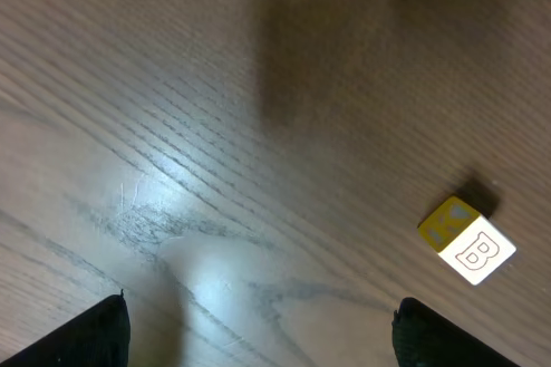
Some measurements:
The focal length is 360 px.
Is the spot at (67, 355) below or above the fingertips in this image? below
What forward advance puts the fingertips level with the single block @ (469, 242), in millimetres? 84
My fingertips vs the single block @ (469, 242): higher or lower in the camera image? lower
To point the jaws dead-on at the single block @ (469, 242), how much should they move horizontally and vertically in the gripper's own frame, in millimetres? right by 107; down by 34
